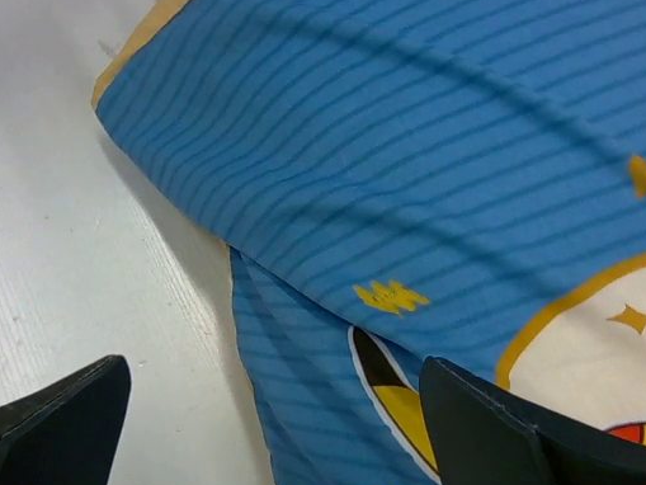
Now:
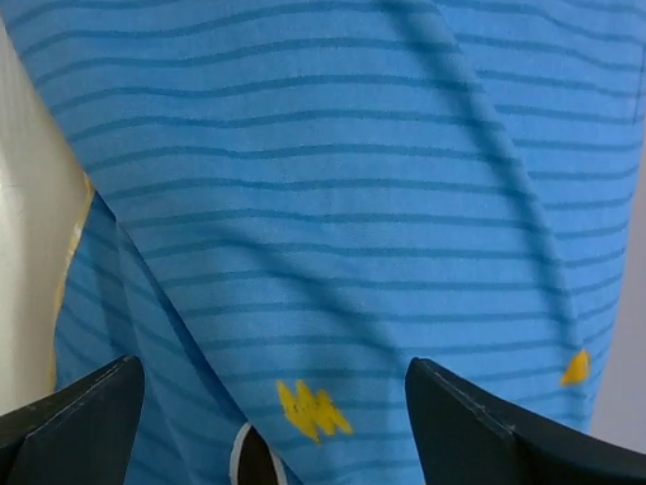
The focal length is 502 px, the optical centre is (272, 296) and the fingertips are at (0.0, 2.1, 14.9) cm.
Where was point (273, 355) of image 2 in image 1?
[347, 271]
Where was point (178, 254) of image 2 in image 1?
[272, 244]
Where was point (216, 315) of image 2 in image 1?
[301, 264]
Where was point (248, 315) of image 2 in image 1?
[321, 254]
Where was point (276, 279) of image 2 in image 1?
[329, 223]
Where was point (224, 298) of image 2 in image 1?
[303, 253]
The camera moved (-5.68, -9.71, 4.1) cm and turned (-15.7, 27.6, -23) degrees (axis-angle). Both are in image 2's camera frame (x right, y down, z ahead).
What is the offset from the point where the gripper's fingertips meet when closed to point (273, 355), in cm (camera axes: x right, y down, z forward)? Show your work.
Match in image 1: (347, 271)
Lens distortion: small
Corrected for the turn = (347, 271) rotated by (15.7, -27.6, 23) degrees = (136, 108)
Disparity in y = 108 - 355 = -247 px
Pixels from centre = 108 - 296 = -188 px
Depth = (focal length × move down - pixels from centre × move ahead) / disparity = (502 × (-9.71) - (-188) × 4.1) / (-247) = (-4874.42 - (-770.8)) / (-247) = -4103.62 / (-247) = 16.6 cm
Right of the camera = (x - centre x) × depth / focal length = (273 - 272) × 16.6 / 502 = 0.0 cm
Down from the camera = (y - centre y) × depth / focal length = (355 - 296) × 16.6 / 502 = 2.0 cm
From the fingertips = (right, down, depth) - fingertips = (0.0, 2.0, 16.6) - (0.0, 2.1, 14.9) = (0.0, -0.1, 1.7) cm
Would closing now pinch that exact spot? maybe
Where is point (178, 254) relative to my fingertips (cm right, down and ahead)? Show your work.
Match in image 1: (272, 244)
Lens distortion: small
Corrected for the turn = (272, 244) rotated by (15.7, -27.6, 23) degrees = (64, 33)
Disparity in y = 33 - 254 = -221 px
Pixels from centre = 33 - 296 = -263 px
Depth = (focal length × move down - pixels from centre × move ahead) / disparity = (502 × (-9.71) - (-263) × 4.1) / (-221) = (-4874.42 - (-1078.3)) / (-221) = -3796.12 / (-221) = 17.2 cm
Right of the camera = (x - centre x) × depth / focal length = (178 - 272) × 17.2 / 502 = -3.2 cm
Down from the camera = (y - centre y) × depth / focal length = (254 - 296) × 17.2 / 502 = -1.4 cm
From the fingertips = (right, down, depth) - fingertips = (-3.2, -1.4, 17.2) - (0.0, 2.1, 14.9) = (-3.2, -3.5, 2.3) cm
Would closing now pinch that exact spot? no
